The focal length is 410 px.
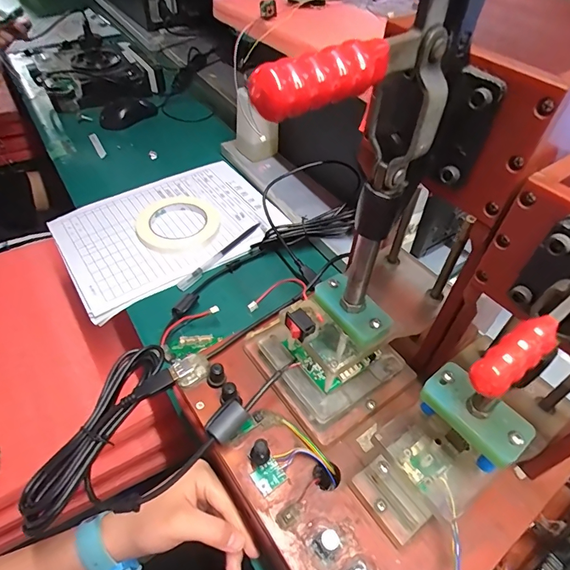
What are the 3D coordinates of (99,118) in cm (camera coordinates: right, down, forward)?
(-34.0, -30.5, 74.5)

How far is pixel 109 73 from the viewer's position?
2.748 feet

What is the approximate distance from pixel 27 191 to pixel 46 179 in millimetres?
73

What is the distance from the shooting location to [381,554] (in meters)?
0.27

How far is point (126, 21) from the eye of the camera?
1432 mm

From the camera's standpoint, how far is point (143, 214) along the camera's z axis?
1.842 feet

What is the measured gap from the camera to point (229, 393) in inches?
12.56

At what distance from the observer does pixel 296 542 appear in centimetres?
26.9

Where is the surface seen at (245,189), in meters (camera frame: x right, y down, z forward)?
(-0.062, -0.148, 0.629)

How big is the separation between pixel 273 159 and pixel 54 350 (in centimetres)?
44.7

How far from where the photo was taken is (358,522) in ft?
0.92

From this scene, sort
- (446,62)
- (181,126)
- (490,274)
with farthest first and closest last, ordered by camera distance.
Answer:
(181,126) > (490,274) > (446,62)

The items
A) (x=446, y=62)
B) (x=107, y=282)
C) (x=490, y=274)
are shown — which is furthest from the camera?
(x=107, y=282)

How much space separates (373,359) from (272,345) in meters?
0.09

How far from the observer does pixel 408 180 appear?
0.23 meters

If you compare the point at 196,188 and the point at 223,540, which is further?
the point at 196,188

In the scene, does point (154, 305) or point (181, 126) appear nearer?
point (154, 305)

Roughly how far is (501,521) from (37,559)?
349 millimetres

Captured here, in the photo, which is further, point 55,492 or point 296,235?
point 296,235

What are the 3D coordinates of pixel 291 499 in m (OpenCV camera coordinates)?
(0.004, 0.150, 0.285)

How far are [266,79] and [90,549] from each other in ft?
1.16

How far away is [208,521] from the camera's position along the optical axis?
312mm

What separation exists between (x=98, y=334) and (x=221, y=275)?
0.836 feet
